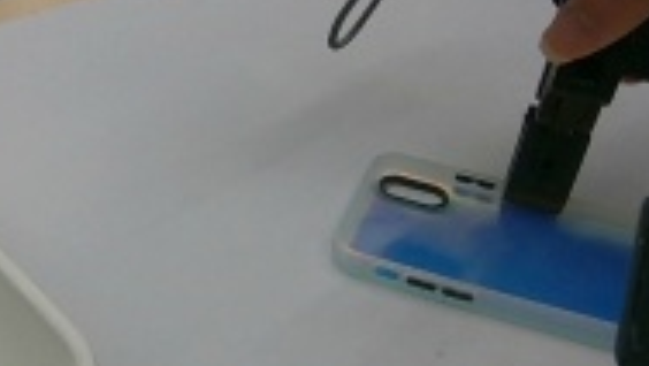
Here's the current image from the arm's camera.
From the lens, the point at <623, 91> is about 43 centimetres away.
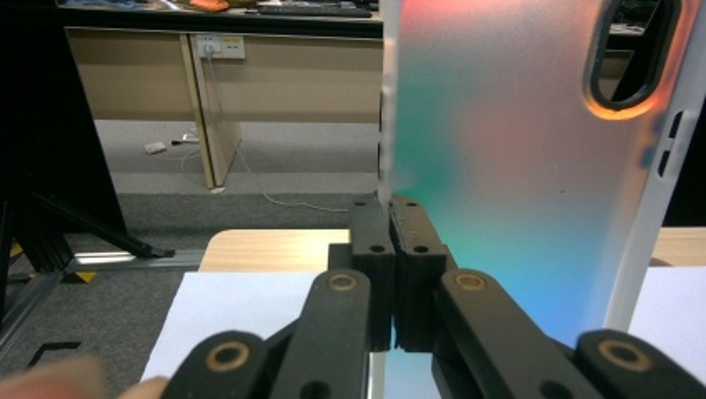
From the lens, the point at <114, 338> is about 99 centimetres away.
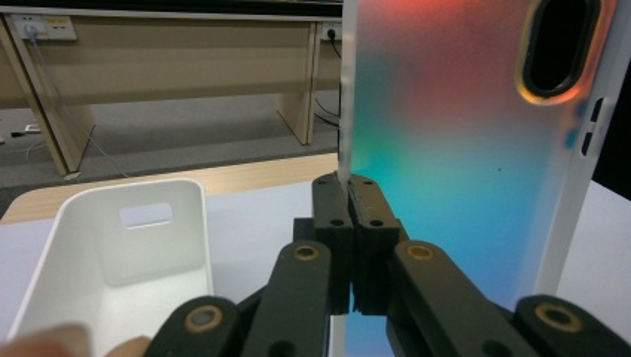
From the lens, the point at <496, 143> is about 15 centimetres away.
